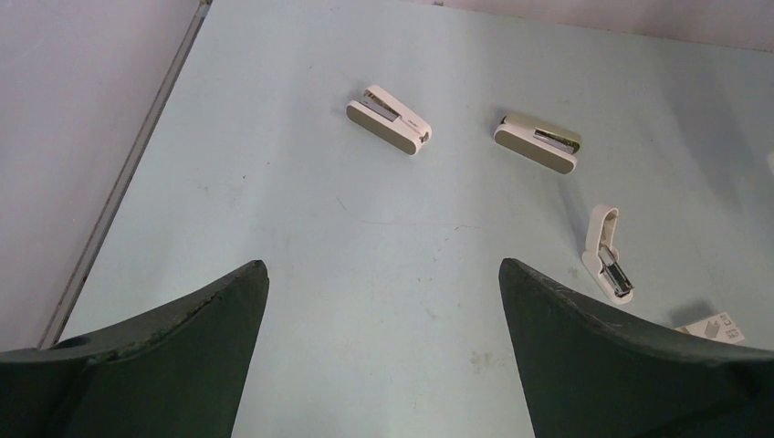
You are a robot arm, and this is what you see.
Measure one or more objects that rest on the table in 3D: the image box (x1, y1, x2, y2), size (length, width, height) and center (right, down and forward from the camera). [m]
1. beige stapler: [494, 113, 581, 174], [0.100, 0.052, 0.027], [0.188, -0.095, 0.491] m
2. beige stapler: [347, 86, 432, 155], [0.100, 0.051, 0.028], [0.004, -0.116, 0.483] m

